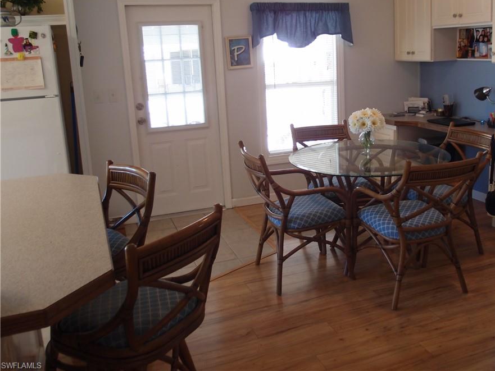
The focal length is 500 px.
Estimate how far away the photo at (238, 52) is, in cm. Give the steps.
Edges: (238, 36), (238, 68)
Real size: about 30.8 cm
Size in pixels = 68 - 36 = 32 px
Distance from the camera = focal length * real size / size in pixels = 500 * 30.8 / 32 = 481.2 cm
